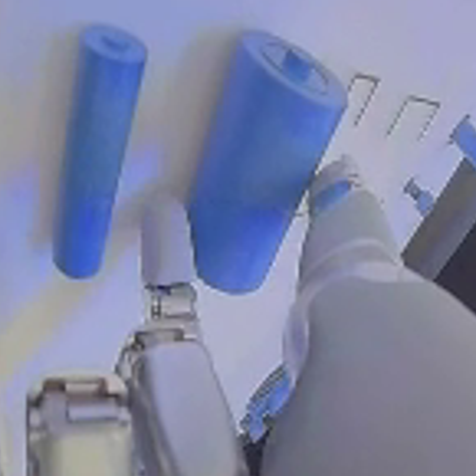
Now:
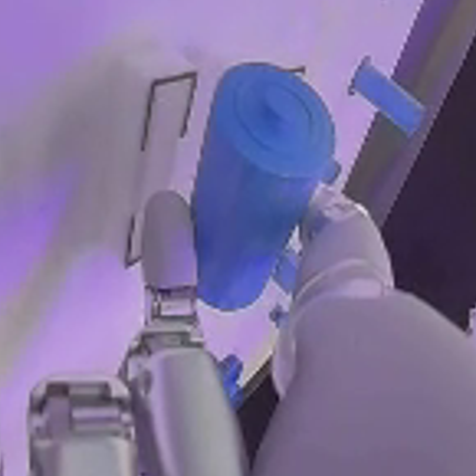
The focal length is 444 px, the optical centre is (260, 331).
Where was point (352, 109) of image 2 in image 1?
[446, 157]
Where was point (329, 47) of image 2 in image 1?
[445, 92]
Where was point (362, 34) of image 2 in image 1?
[468, 90]
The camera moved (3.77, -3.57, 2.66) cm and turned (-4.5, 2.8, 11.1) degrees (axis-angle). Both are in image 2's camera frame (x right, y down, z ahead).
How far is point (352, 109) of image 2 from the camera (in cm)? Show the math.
Match in image 1: (446, 157)
Lens distortion: too large to triangulate
Depth by eye ≈ 27.8 cm
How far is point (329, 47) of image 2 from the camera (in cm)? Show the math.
Match in image 1: (445, 92)
Lens distortion: too large to triangulate
Depth by eye ≈ 20.0 cm
